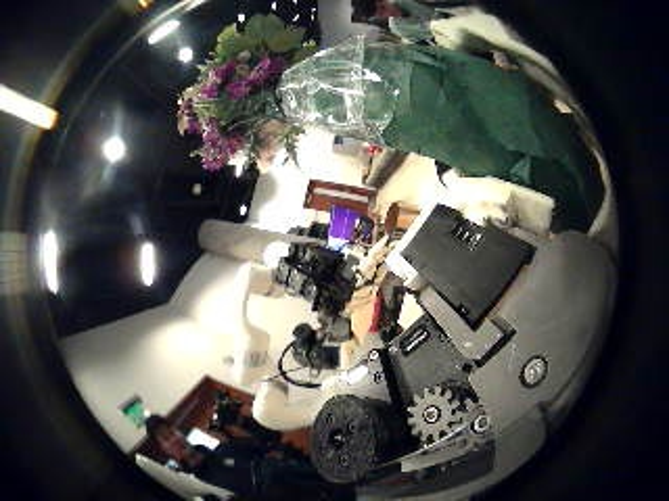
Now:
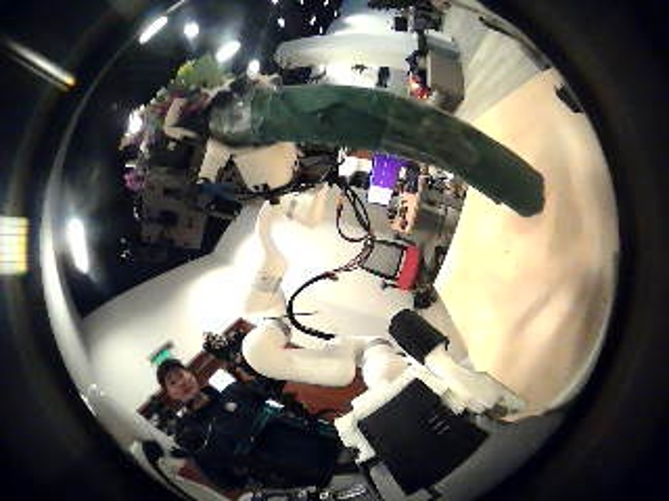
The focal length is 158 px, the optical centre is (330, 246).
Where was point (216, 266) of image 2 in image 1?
[175, 318]
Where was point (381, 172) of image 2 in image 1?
[340, 225]
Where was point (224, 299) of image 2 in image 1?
[187, 355]
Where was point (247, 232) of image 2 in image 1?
[207, 285]
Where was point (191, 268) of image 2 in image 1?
[149, 318]
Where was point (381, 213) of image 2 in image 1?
hidden
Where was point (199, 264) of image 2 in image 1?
[157, 314]
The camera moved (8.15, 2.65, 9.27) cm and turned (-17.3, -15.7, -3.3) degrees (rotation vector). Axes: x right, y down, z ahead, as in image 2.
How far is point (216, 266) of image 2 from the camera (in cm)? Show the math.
Match in image 1: (175, 318)
Lens distortion: too large to triangulate
Depth by eye ~ 204.3 cm
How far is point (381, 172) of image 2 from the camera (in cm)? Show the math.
Match in image 1: (340, 225)
Lens distortion: too large to triangulate
Depth by eye ~ 172.3 cm
